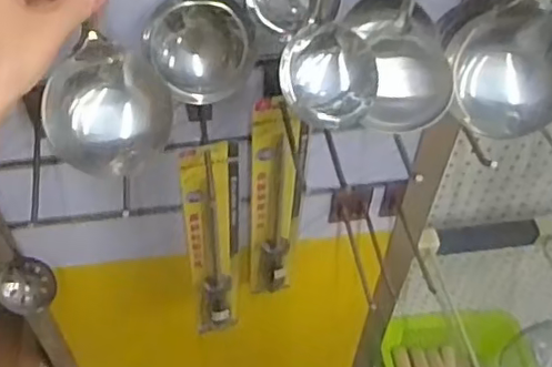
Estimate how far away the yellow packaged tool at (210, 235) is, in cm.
68.7
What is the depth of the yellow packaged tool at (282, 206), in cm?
70.4
